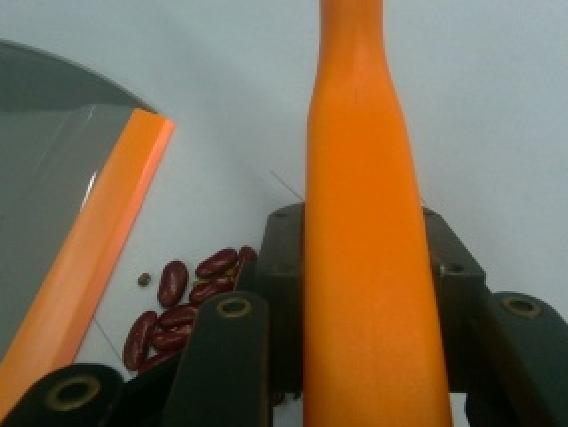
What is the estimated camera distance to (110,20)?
217 millimetres

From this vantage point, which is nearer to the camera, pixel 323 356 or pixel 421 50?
pixel 323 356

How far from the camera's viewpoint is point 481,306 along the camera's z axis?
7.2 cm

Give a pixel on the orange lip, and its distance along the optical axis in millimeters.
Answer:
(80, 284), 146 millimeters

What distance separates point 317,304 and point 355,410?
0.02 m

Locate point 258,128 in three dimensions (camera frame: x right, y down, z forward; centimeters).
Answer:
(-1.0, -3.5, 17.9)

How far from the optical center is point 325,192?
0.09 metres

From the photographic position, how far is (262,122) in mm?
181

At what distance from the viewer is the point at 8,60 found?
194mm

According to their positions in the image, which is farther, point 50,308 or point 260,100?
point 260,100

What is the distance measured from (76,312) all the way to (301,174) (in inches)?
3.54

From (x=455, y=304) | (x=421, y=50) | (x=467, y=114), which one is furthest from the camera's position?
(x=421, y=50)

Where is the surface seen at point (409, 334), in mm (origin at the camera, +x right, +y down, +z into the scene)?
(20, 20, 69)

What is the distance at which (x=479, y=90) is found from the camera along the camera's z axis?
0.19 meters

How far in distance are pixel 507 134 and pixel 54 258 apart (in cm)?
17.9

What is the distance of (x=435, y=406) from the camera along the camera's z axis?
0.06m

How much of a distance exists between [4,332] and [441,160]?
163 millimetres

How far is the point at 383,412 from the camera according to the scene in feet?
0.20

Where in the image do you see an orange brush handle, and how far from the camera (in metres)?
(369, 276), 0.076 metres
